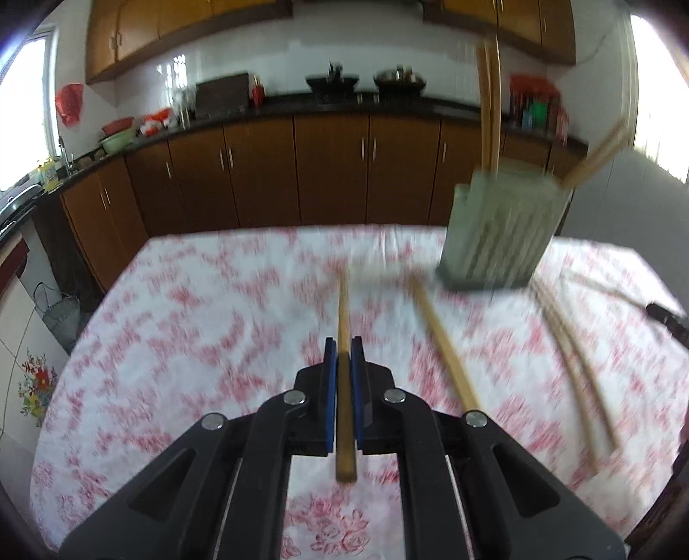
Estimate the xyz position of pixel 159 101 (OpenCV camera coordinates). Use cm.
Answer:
(-143.5, -141.1, 133.2)

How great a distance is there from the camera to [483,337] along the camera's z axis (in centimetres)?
23.3

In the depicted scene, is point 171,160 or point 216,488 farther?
point 171,160

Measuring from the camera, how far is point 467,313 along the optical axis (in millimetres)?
260

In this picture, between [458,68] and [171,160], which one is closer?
[171,160]

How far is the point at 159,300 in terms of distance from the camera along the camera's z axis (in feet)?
0.880

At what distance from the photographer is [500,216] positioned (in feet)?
0.710

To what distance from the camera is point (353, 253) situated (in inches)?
13.38

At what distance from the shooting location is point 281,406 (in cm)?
6.9

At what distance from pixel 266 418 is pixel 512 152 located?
1698 mm

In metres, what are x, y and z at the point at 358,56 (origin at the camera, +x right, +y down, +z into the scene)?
(0.100, -1.487, 1.282)

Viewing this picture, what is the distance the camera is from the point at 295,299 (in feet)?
0.906

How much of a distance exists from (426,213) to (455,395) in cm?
142.4

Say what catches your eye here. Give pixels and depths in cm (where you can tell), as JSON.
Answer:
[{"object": "cloth", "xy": [402, 352], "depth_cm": 22.5}, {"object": "pale green perforated utensil holder", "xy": [501, 232], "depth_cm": 23.0}, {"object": "floral tablecloth", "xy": [172, 344], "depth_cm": 22.1}, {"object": "long bamboo chopstick", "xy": [343, 310]}]

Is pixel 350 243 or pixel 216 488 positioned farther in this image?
pixel 350 243

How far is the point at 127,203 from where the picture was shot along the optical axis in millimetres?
1229

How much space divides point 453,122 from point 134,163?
1887 millimetres

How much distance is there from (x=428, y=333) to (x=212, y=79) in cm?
204.7
